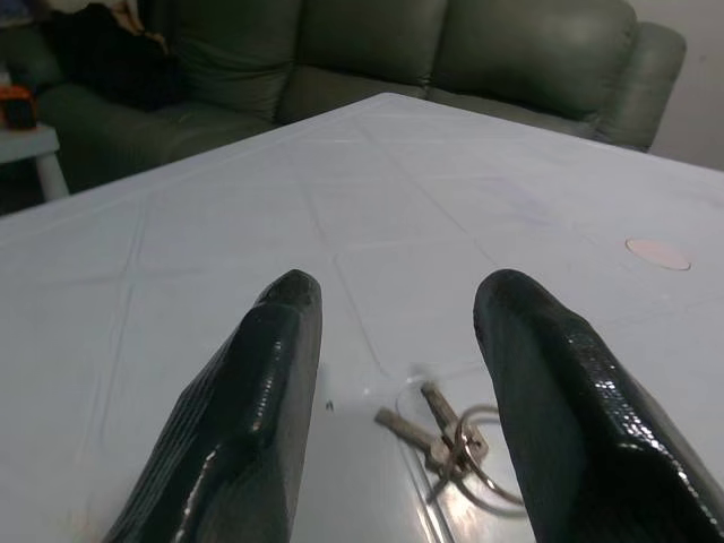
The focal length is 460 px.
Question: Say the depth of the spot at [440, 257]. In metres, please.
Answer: About 0.318 metres.

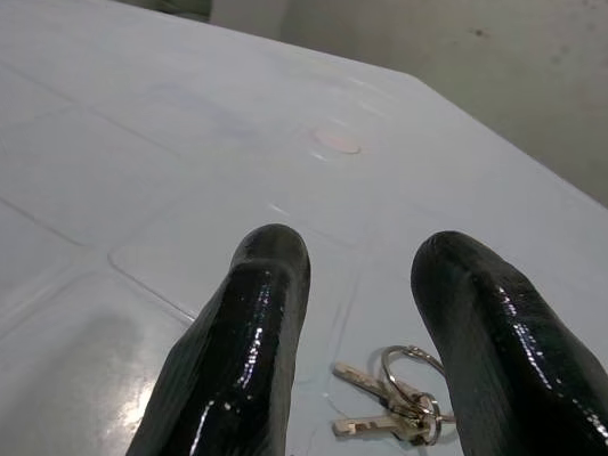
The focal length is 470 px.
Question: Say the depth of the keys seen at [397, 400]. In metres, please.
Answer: About 0.200 metres.

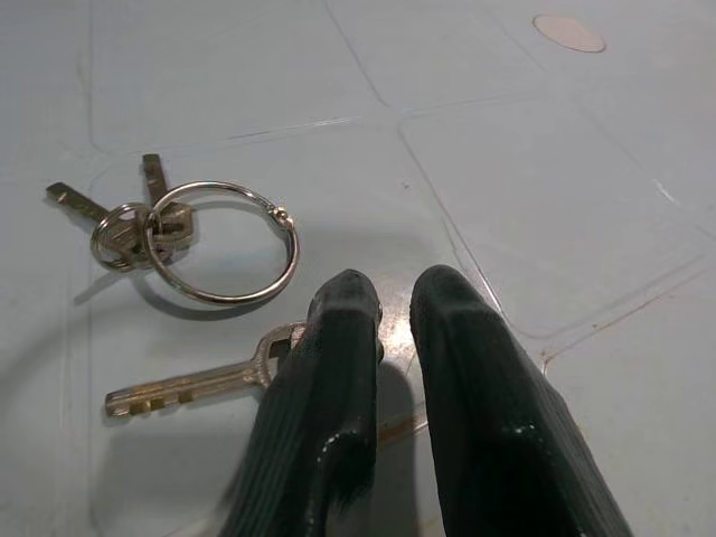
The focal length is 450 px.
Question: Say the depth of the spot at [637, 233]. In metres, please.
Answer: About 0.176 metres.

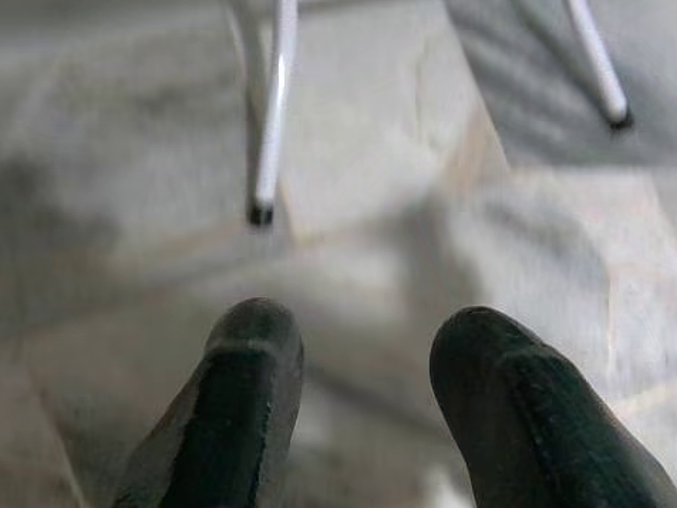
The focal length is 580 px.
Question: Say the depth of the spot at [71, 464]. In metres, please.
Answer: About 0.586 metres.

